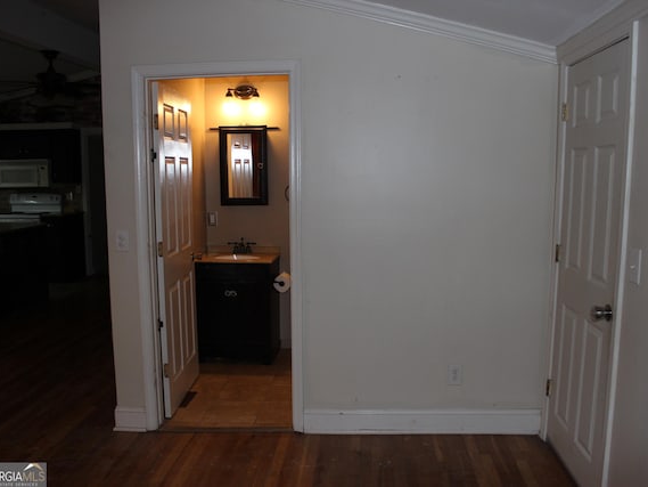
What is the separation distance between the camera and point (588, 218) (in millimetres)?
2440

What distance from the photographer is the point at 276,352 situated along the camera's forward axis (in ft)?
14.6

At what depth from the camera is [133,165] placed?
3.01 meters

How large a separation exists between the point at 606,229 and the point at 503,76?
1.05 meters

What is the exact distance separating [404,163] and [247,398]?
6.32 feet

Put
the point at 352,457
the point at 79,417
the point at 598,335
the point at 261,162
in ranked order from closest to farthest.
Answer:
the point at 598,335 < the point at 352,457 < the point at 79,417 < the point at 261,162

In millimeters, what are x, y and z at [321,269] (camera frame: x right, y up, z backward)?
(-12, -150, -3011)

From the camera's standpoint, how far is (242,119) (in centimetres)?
436

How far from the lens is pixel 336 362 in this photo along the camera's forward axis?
3.07 metres

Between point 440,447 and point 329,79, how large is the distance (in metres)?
2.12

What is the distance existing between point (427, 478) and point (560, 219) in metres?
1.51

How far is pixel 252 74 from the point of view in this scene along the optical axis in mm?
2936

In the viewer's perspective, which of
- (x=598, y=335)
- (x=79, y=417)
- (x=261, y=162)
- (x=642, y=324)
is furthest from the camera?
(x=261, y=162)

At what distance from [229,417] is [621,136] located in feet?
8.74

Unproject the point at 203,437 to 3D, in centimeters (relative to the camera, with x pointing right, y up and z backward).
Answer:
(-70, -113, -308)

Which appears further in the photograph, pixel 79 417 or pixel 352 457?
pixel 79 417

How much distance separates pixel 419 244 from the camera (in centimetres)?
296

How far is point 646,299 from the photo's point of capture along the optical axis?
191cm

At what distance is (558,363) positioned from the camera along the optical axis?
280cm

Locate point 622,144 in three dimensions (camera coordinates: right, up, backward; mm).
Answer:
(1204, 400, -2093)

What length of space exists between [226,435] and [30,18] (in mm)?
3758

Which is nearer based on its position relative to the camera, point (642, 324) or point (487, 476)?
point (642, 324)
